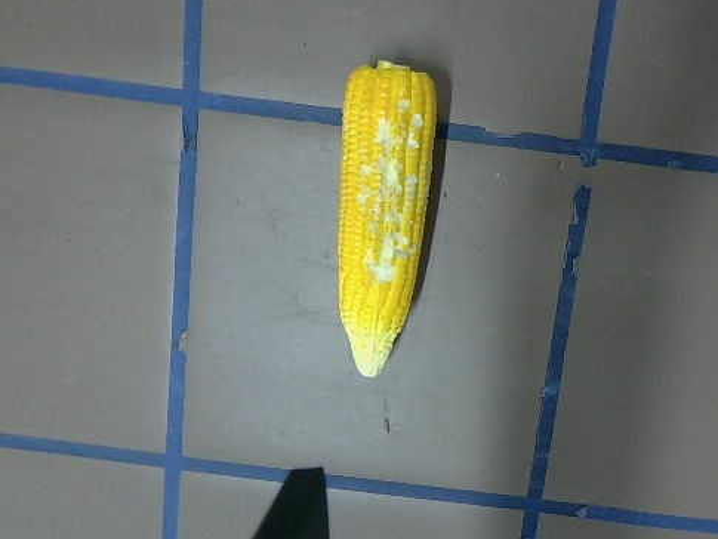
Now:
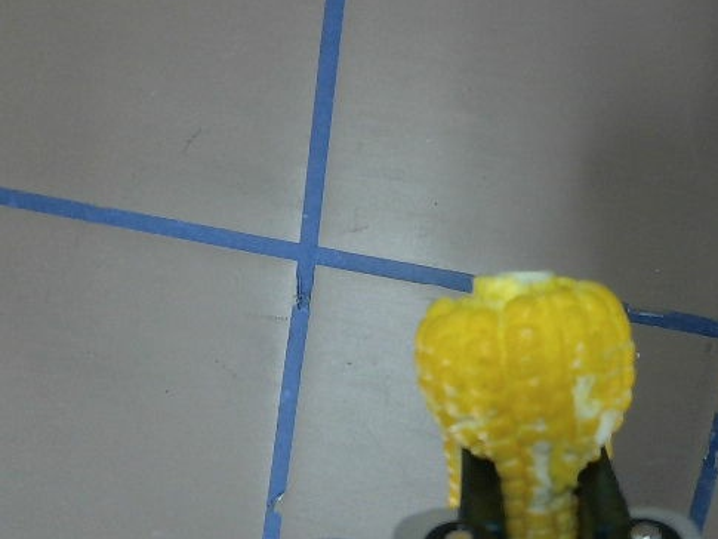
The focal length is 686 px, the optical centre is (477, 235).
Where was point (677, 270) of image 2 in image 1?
[525, 93]
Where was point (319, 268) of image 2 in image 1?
[202, 112]
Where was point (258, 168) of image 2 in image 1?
[139, 19]
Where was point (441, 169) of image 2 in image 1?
[308, 11]
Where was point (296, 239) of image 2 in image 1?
[179, 85]
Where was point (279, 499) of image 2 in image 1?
[182, 337]
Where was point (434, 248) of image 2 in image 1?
[307, 86]
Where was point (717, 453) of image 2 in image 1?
[574, 261]
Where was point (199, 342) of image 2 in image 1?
[95, 191]
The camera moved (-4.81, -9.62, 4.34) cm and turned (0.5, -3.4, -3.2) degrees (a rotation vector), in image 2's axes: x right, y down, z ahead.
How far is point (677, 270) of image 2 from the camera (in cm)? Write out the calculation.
In image 1: (525, 93)
Lens distortion: small
With the camera's turn undone = (525, 93) rotated by (-0.5, 3.4, 3.2) degrees = (574, 102)
Parallax in y = 102 − 270 = -168 px
Pixels from centre = 102 − 235 = -133 px
Depth = (focal length × move down − pixels from centre × move ahead) / parallax = (686 × (-9.62) − (-133) × 4.34) / (-168) = (-6599.32 − (-577.22)) / (-168) = -6022.1 / (-168) = 35.8 cm
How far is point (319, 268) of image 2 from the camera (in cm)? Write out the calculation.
In image 1: (202, 112)
Lens distortion: small
With the camera's turn undone = (202, 112) rotated by (-0.5, 3.4, 3.2) degrees = (255, 107)
Parallax in y = 107 − 268 = -161 px
Pixels from centre = 107 − 235 = -128 px
Depth = (focal length × move down − pixels from centre × move ahead) / parallax = (686 × (-9.62) − (-128) × 4.34) / (-161) = (-6599.32 − (-555.52)) / (-161) = -6043.8 / (-161) = 37.5 cm
